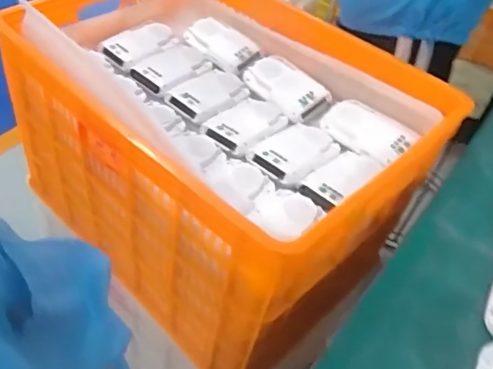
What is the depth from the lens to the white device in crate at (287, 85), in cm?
98.3
